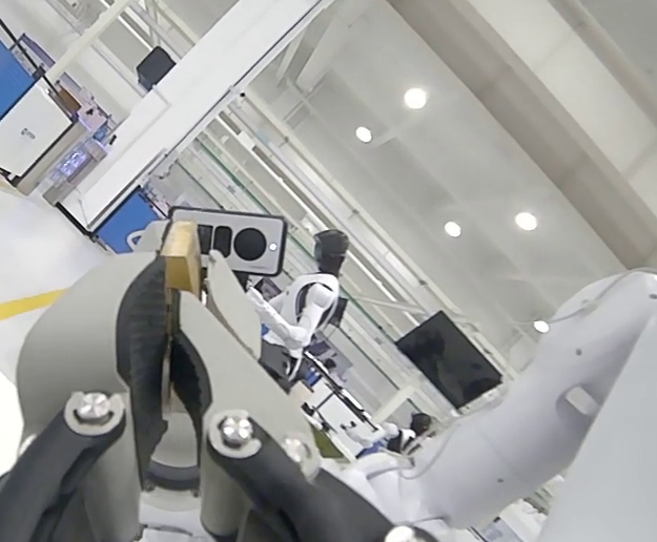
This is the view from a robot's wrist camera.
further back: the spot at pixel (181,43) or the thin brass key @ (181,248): the spot at pixel (181,43)
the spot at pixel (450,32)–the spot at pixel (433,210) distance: 7 ft
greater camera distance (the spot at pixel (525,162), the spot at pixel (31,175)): the spot at pixel (525,162)
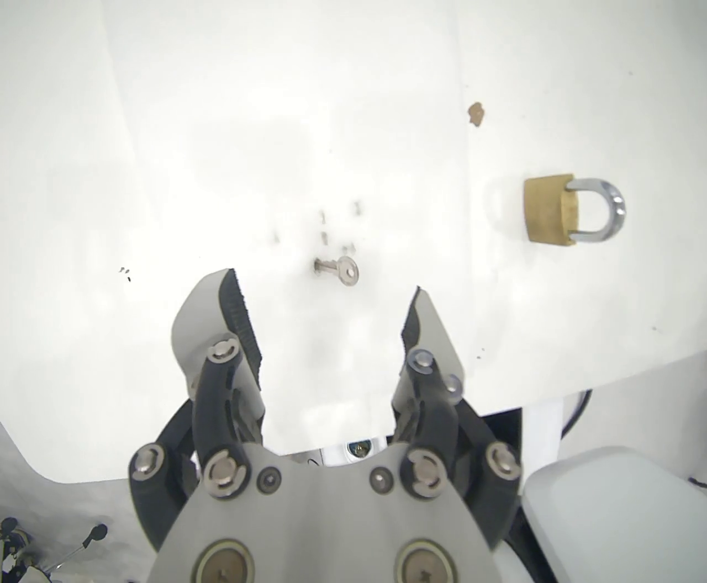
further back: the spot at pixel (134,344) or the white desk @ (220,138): the spot at pixel (134,344)
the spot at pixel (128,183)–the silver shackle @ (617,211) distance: 1 ft
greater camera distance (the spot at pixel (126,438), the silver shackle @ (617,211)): the spot at pixel (126,438)
